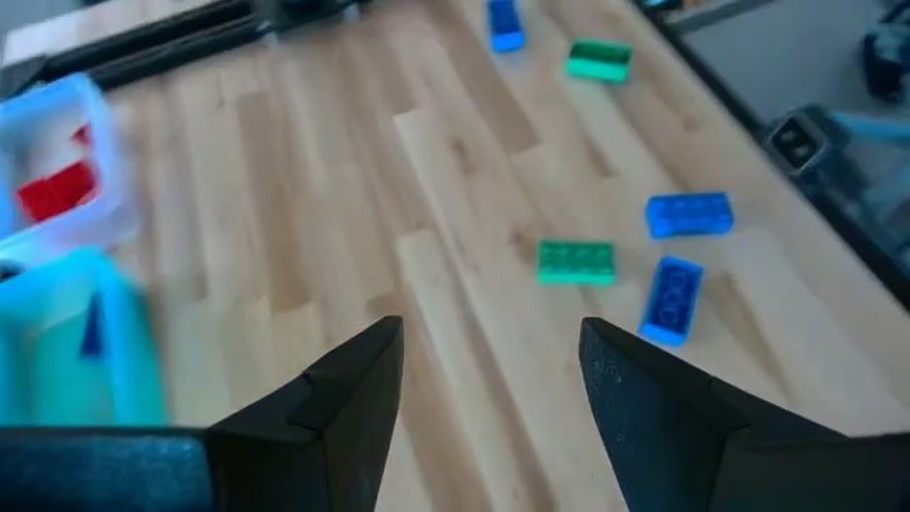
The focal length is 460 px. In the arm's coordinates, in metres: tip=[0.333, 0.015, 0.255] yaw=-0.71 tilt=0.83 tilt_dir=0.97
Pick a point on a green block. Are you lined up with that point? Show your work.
Green block: pixel (573, 262)
Going straight down, the gripper lands at: (515, 447)
Gap right in the picture ~ 0.057 m
Gap up in the picture ~ 0.142 m
Picture right, in the arm's axes = (cos(yaw), sin(yaw)) = (cos(-0.71), sin(-0.71)) = (0.758, -0.652)
Picture up, in the arm's axes = (-sin(yaw), cos(yaw)) = (0.652, 0.758)
Move = gap right * picture right + gap up * picture up = 0.057 * (0.758, -0.652) + 0.142 * (0.652, 0.758) = (0.136, 0.070) m
Goal = tip + move = (0.333, 0.015) + (0.136, 0.070) = (0.469, 0.085) m
Distance to move = sqrt(0.136**2 + 0.070**2) = 0.153 m
Lined up (within 0.02 m)? 0.153 >= 0.02, so no
